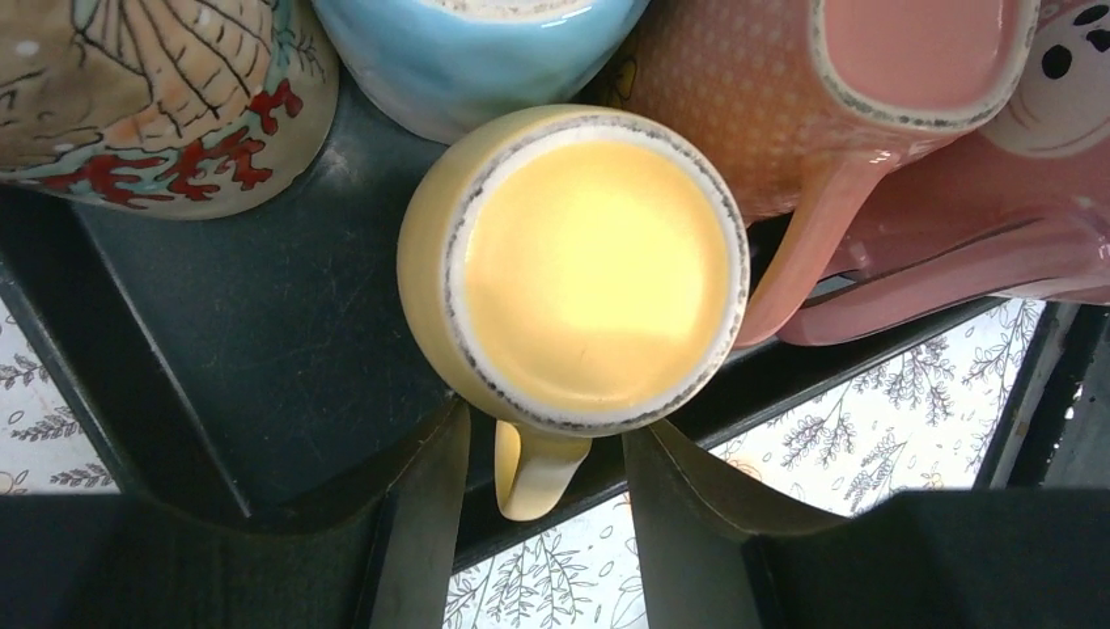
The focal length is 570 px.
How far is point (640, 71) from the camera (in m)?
0.14
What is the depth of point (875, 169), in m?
0.12
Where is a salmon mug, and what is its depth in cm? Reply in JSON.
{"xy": [734, 118], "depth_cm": 12.2}
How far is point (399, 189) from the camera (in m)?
0.19
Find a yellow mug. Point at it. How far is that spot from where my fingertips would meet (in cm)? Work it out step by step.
Where the fingertips would meet: pixel (549, 391), depth ≈ 14.9 cm
Yellow mug: pixel (594, 269), depth ≈ 9.7 cm
Forward = object depth - fingertip depth = 9.7 - 14.9 = -5.2 cm
Right of the fingertips ≈ 0.9 cm
Down from the fingertips ≈ -2.8 cm
Straight-line distance = √(forward² + right² + down²) = √((-5.2)² + 0.9² + (-2.8)²) = 6.0 cm
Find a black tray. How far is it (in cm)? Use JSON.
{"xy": [262, 393], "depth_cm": 18.7}
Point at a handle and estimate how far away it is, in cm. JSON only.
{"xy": [533, 478], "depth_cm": 13.6}
